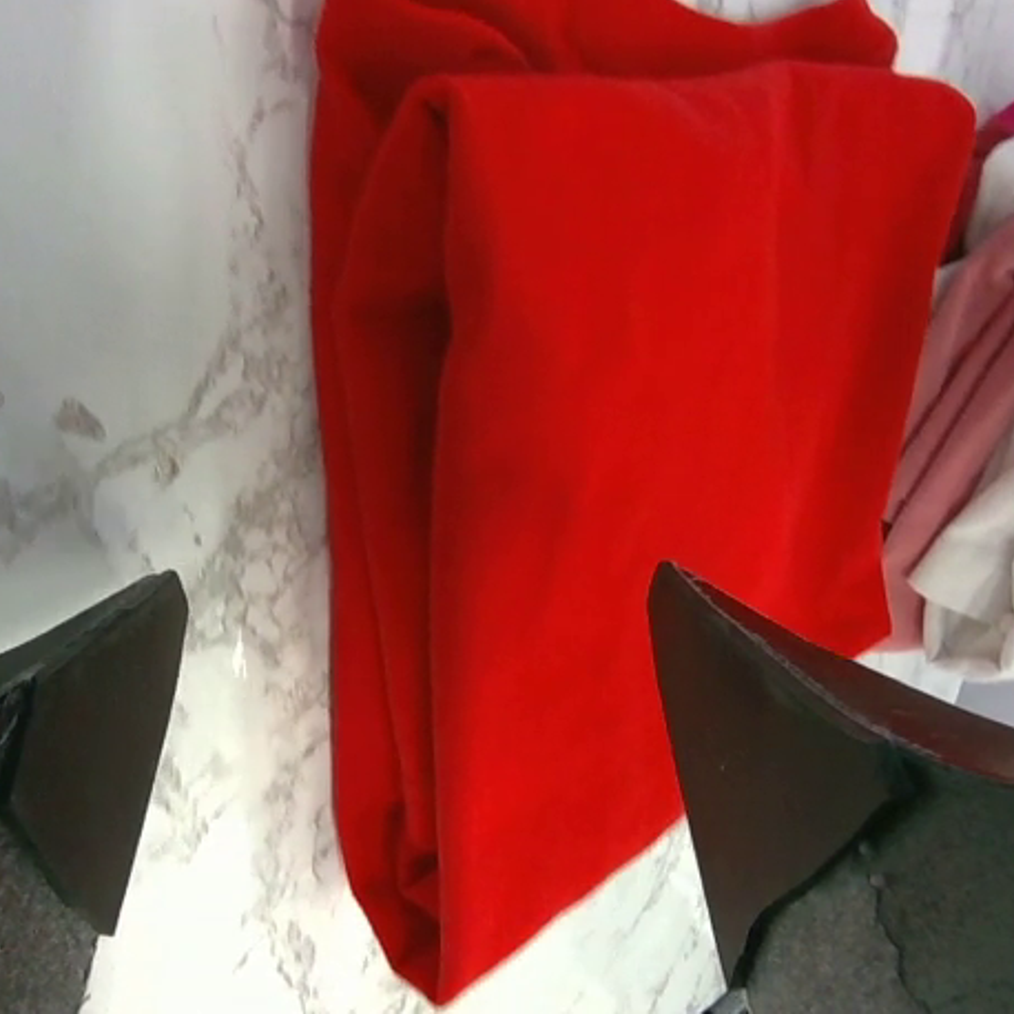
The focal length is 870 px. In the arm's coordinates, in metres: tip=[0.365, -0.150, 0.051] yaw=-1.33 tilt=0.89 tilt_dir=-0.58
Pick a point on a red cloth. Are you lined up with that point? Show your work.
Red cloth: pixel (623, 295)
Going straight down, the gripper lands at: (282, 533)
Offset right in the image ≈ 0.049 m
Offset up in the image ≈ 0.048 m
Image right, in the arm's axes = (cos(yaw), sin(yaw)) = (cos(-1.33), sin(-1.33)) = (0.238, -0.971)
Image up, in the arm's axes = (-sin(yaw), cos(yaw)) = (0.971, 0.238)
Move = offset right × image right + offset up × image up = 0.049 × (0.238, -0.971) + 0.048 × (0.971, 0.238) = (0.058, -0.036) m
Target = tip + move = (0.365, -0.150) + (0.058, -0.036) = (0.423, -0.186) m
Length of the move = √(0.058² + (-0.036)²) = 0.068 m
Lined up (within 0.02 m)? 0.068 ≥ 0.02, so no
